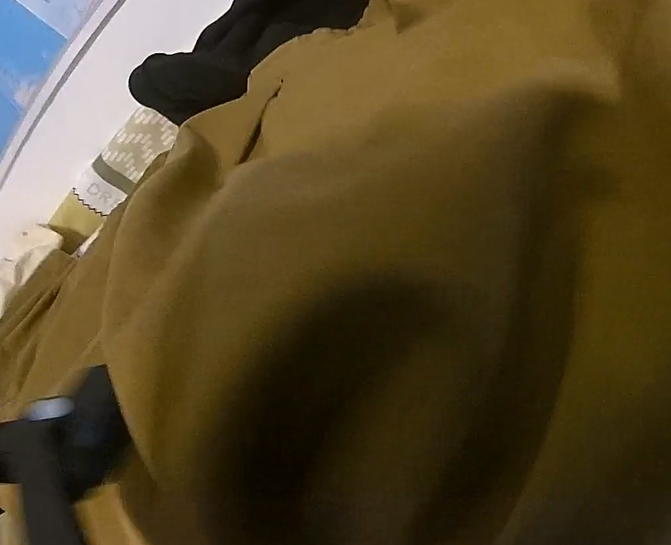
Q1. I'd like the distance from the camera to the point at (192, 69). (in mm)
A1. Close to 250 mm.

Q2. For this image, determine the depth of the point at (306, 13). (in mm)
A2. 217 mm.

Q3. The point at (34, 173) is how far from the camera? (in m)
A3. Estimated at 0.434 m.

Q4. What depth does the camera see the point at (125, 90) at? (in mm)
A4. The point at (125, 90) sits about 384 mm away.

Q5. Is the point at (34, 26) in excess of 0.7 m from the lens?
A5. No

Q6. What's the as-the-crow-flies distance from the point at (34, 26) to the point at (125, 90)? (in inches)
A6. Roughly 5.3 in.

